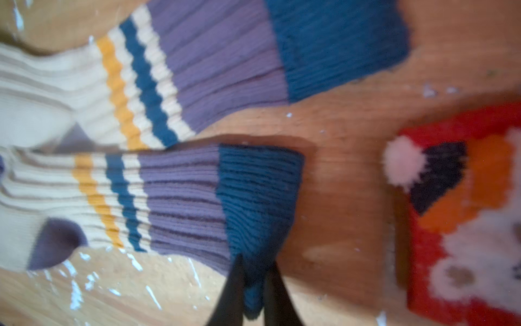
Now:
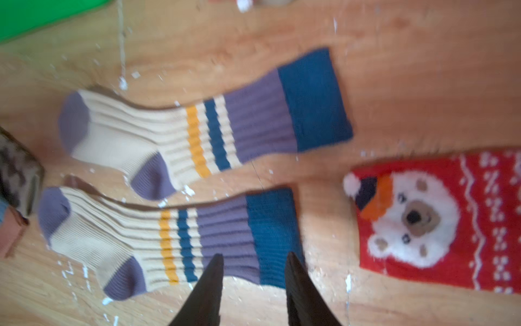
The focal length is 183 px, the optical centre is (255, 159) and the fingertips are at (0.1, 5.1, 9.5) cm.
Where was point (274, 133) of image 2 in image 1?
[242, 67]
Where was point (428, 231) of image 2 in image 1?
out of view
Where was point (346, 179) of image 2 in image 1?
[391, 151]
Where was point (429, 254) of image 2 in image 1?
out of view
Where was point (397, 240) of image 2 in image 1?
[498, 272]
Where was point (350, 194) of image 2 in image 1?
[399, 181]
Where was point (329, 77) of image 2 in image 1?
out of view
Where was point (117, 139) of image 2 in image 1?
[22, 108]
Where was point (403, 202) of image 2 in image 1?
out of view
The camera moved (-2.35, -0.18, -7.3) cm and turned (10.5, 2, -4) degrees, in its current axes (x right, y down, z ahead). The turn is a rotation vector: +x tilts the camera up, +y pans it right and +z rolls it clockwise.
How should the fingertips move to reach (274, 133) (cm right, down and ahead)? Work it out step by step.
Match in image 1: (242, 67)
Lens distortion: small
Without the rotation = (242, 67) rotated by (-10.5, -2, 4) degrees = (242, 105)
Parallax in x = 242 − 274 = -32 px
Pixels from centre = 242 − 255 = -13 px
Depth = (focal length × move right − pixels from centre × move ahead) ÷ parallax = (183 × (-2.35) − (-13) × (-7.3)) ÷ (-32) = (-430.05 − 94.9) ÷ (-32) = -524.95 ÷ (-32) = 16.4 cm
Right of the camera = (x − centre x) × depth ÷ focal length = (274 − 255) × 16.4 ÷ 183 = 1.7 cm
Down from the camera = (y − centre y) × depth ÷ focal length = (133 − 159) × 16.4 ÷ 183 = -2.3 cm
From the fingertips = (right, down, depth) − fingertips = (1.7, -2.3, 16.4) − (0.1, 5.1, 9.5) = (1.6, -7.4, 6.9) cm
Between the fingers? no
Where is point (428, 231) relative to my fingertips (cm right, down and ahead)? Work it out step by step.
Match in image 1: out of view, so can't triangulate
Depth ≈ 12.5 cm
Right of the camera ≈ 11.9 cm
Down from the camera ≈ 4.6 cm
From the fingertips = (right, down, depth) − fingertips = (11.9, 4.6, 12.5) − (0.1, 5.1, 9.5) = (11.8, -0.5, 3.0) cm
Between the fingers? no
